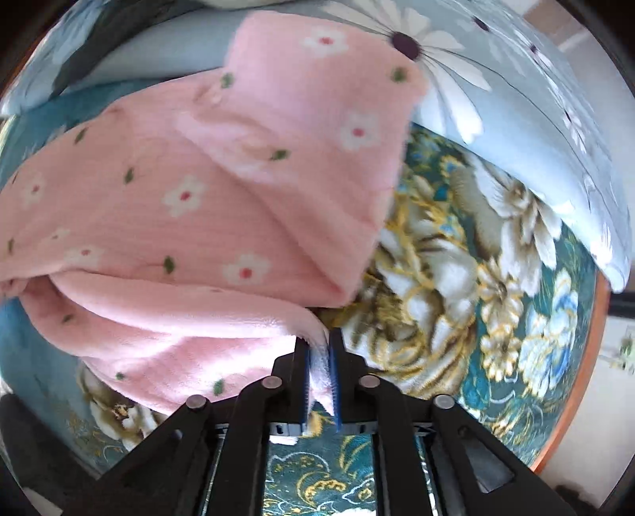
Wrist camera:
From the viewpoint of this shot, is the spot at pixel (442,308) under 7 centimeters away? Answer: nope
Tell me how far into the scene the spot at pixel (490,292) sits, measured from the camera. (in cm) Answer: Roughly 17.5 centimeters from the viewpoint.
Which sits in front relative to the camera, the spot at pixel (242,400) or the spot at pixel (427,200)? Answer: the spot at pixel (242,400)
How far off is the spot at pixel (433,346) from whoever took this picture? (in cm) Answer: The depth is 17.1 centimeters.
what's the real distance the spot at pixel (442,308) to the spot at pixel (356,263)
(in cm) Answer: 8.0 centimeters
What's the range from the camera to the spot at pixel (356,263)? (in cm) Answer: It's 16.0 centimeters away.
